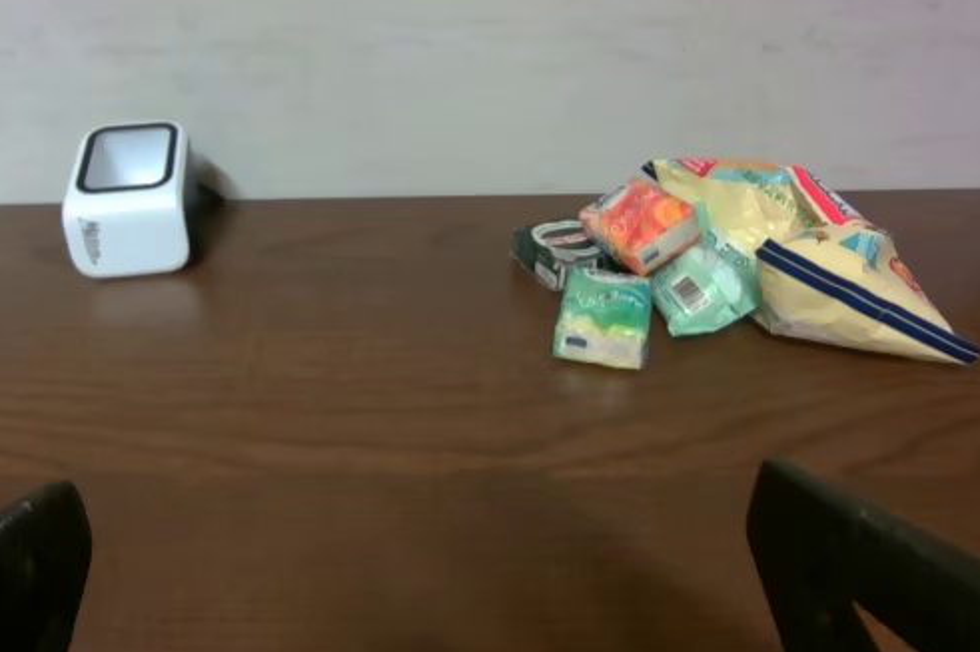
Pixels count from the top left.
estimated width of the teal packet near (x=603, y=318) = 4.9 cm
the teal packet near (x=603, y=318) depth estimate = 38.3 cm
